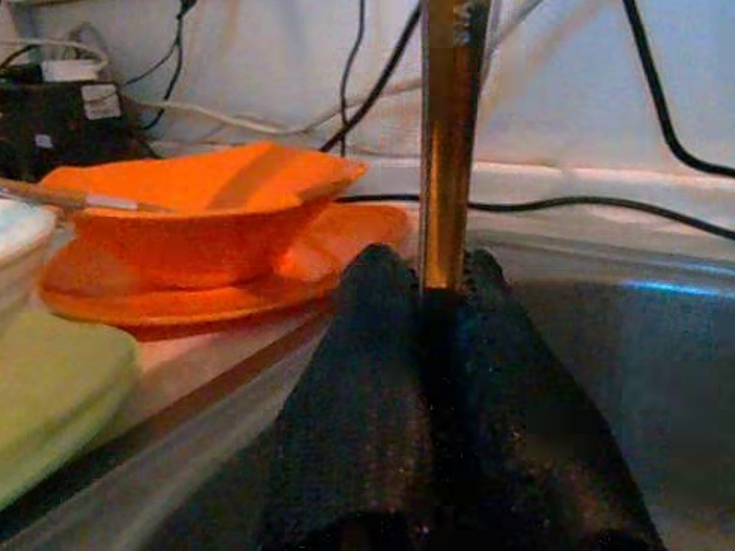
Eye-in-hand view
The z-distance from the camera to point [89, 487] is 20 centimeters.
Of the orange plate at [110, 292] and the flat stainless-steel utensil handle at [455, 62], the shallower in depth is the flat stainless-steel utensil handle.
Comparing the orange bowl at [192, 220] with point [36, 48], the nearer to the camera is the orange bowl at [192, 220].
